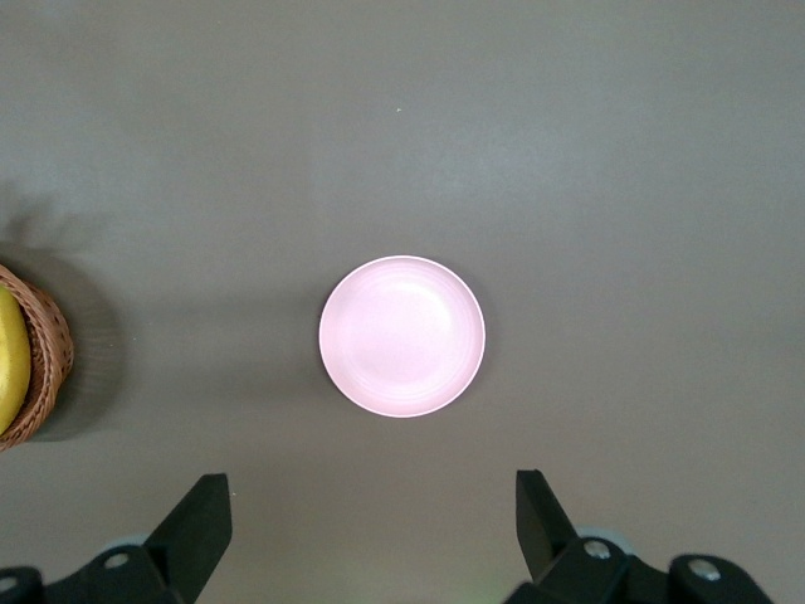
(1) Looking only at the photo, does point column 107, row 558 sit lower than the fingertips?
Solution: yes
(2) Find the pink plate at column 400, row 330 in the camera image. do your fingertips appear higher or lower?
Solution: lower
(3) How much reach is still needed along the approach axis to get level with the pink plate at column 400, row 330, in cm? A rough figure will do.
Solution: 43 cm
